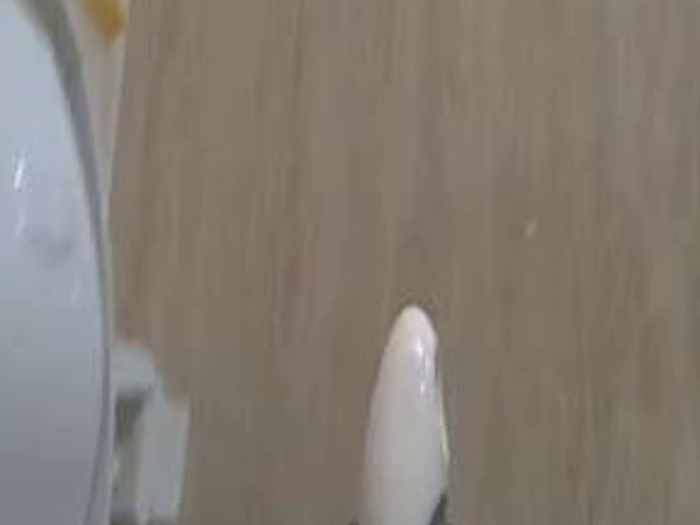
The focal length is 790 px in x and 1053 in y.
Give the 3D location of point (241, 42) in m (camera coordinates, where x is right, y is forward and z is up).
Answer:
(-0.118, 0.868, 0.178)

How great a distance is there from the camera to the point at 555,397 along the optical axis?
60.2cm

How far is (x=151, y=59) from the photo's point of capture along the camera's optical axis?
37.01 inches

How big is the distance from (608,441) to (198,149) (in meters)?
0.503

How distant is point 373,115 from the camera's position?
75.3 centimetres

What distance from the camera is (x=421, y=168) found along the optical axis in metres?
0.712

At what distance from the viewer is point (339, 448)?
698 mm

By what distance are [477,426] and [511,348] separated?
0.179ft

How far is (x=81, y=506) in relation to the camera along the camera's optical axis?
1.270 feet

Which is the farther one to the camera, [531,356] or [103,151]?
[103,151]

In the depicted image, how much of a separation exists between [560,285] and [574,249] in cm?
2.4

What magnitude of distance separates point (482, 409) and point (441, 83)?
228mm

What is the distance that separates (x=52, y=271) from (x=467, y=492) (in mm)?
358

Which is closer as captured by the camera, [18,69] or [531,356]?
[18,69]

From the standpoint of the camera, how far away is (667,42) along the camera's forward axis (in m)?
0.612

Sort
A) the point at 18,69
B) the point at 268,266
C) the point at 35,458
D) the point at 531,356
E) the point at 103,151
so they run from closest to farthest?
the point at 35,458, the point at 18,69, the point at 531,356, the point at 268,266, the point at 103,151

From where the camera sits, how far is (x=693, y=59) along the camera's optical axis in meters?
0.597

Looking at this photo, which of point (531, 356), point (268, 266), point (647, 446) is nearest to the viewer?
point (647, 446)

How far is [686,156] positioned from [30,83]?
1.475 ft

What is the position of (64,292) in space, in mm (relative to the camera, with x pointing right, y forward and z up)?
(-144, 400, -12)

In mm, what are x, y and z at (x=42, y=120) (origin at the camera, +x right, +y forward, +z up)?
(-164, 427, 56)

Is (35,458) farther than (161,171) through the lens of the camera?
No

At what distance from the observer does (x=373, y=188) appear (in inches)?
28.98
